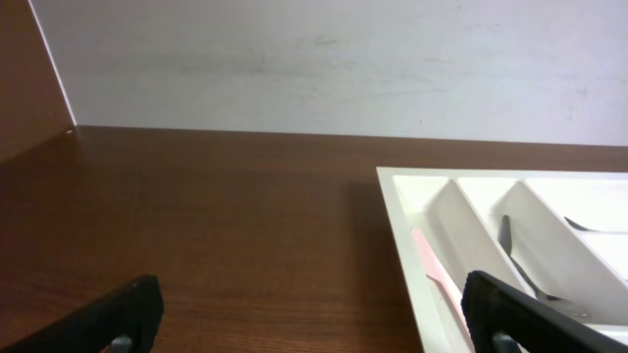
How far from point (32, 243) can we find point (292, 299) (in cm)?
30.1

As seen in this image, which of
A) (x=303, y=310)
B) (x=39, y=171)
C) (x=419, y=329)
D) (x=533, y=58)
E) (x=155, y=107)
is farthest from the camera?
(x=155, y=107)

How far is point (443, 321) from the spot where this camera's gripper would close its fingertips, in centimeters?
23.0

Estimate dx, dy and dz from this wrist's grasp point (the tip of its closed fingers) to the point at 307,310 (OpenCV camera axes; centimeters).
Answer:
(-0.6, 8.4, 18.7)

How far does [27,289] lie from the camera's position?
29.6 cm

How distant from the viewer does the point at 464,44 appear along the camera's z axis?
528mm

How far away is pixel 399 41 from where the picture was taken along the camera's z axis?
53.4 centimetres

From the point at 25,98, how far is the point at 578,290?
0.83m

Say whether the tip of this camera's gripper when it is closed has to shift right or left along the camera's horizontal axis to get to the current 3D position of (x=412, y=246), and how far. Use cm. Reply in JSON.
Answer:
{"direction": "right", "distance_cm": 8.9}

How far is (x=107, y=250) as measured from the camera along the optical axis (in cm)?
34.2

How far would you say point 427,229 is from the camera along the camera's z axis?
378mm

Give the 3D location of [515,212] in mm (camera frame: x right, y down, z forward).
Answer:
(243, 43, 384)

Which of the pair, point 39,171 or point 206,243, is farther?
point 39,171

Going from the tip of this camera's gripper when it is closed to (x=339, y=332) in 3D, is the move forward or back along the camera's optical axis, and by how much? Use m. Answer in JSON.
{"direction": "forward", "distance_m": 0.168}

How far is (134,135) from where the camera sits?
0.61 metres

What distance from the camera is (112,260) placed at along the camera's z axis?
33.1 centimetres

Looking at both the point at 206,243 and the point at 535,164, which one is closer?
the point at 206,243

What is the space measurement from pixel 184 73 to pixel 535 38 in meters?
0.61

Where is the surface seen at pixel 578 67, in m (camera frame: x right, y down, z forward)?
(0.443, -0.185, 0.530)

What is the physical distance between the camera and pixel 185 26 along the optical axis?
548 mm

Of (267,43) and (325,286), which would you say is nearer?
(325,286)

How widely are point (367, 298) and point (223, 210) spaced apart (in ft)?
0.70

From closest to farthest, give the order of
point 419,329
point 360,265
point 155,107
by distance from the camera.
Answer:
1. point 419,329
2. point 360,265
3. point 155,107

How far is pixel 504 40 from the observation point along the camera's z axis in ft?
1.70

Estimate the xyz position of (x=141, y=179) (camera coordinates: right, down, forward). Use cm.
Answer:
(-25.7, 0.4, 47.0)

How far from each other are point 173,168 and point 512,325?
0.51 meters

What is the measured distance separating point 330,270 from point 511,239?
0.714 feet
